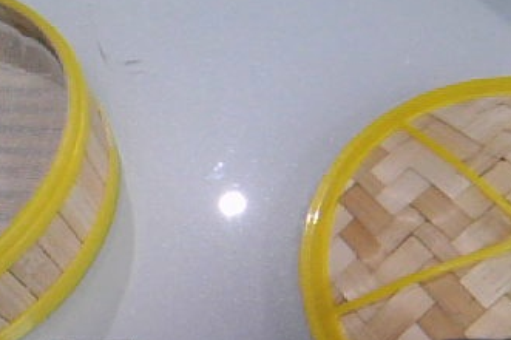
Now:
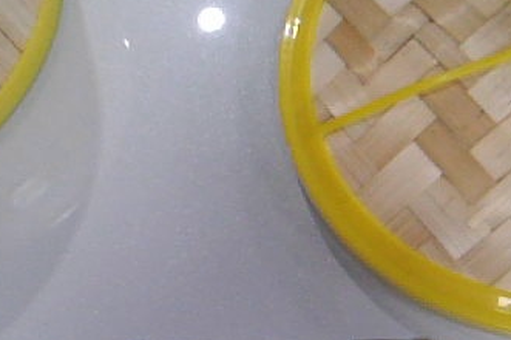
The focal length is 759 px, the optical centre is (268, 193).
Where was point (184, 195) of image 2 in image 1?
out of view
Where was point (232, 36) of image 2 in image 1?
[258, 230]
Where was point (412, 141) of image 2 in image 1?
[415, 323]
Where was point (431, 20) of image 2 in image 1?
[427, 220]
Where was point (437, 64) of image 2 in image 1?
[433, 257]
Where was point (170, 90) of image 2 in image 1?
[205, 275]
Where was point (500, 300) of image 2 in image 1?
out of view
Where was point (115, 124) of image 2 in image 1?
[156, 304]
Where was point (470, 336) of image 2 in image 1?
out of view
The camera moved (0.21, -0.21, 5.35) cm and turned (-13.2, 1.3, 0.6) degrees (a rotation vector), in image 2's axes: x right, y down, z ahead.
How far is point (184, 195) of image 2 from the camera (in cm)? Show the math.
In image 1: out of view, so can't triangulate
Estimated depth: about 33.1 cm
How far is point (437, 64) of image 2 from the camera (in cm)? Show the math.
In image 1: (433, 257)
Lens distortion: small
Corrected for the turn = (433, 257) rotated by (13.2, -1.3, -0.6) degrees = (416, 80)
Shift in x = 416 - 437 = -21 px
Pixels from centre = 416 - 268 = 148 px
Depth = (focal length * move right - pixels from centre * move ahead) / shift = (759 * 0.21 - 148 * 5.35) / (-21) = (159.39 - 791.8) / (-21) = -632.41 / (-21) = 30.1 cm
